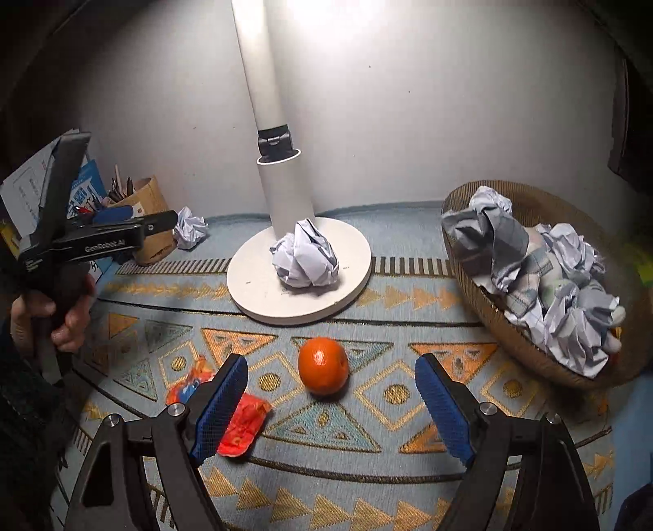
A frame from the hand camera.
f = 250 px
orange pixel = [323, 366]
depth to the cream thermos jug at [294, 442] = Cream thermos jug not found
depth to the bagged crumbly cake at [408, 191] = Can't see any bagged crumbly cake
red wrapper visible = Yes
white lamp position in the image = [299, 306]
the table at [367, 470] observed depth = 5 in
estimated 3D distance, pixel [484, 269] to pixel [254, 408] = 8 in
